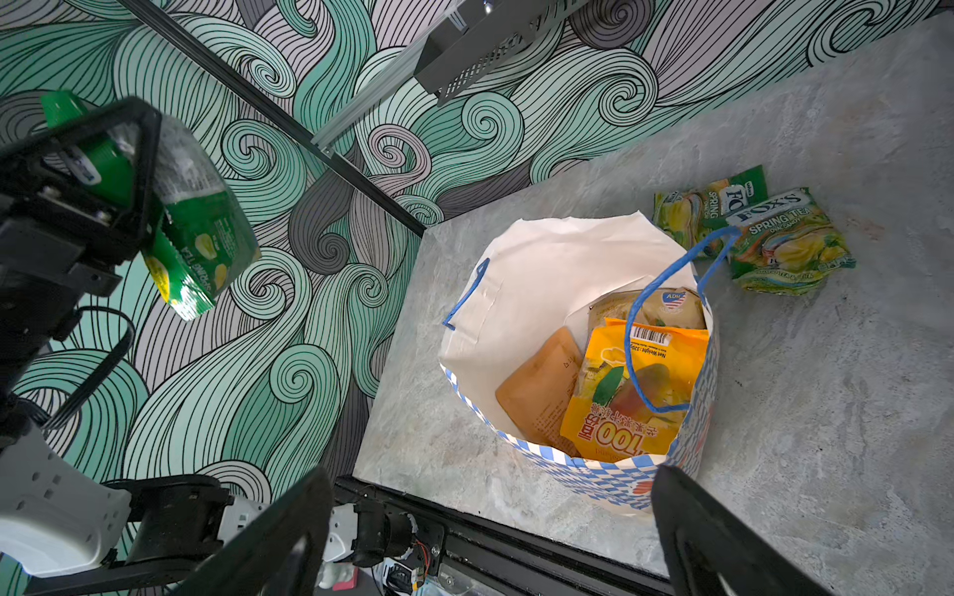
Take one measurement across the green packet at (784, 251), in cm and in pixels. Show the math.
Physical size ≈ 12.5 cm
Endpoints: (761, 203), (805, 292)
Size in pixels = √((805 - 761)² + (292 - 203)²) = 99 px
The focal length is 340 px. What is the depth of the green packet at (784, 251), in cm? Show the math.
Depth = focal length × physical size / size in pixels = 340 × 12.5 / 99 = 42.9 cm
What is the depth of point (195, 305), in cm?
23.5
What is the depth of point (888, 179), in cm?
43.0
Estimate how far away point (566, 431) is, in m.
0.393
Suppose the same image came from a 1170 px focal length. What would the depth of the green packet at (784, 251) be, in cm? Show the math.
Depth = focal length × physical size / size in pixels = 1170 × 12.5 / 99 = 147.7 cm
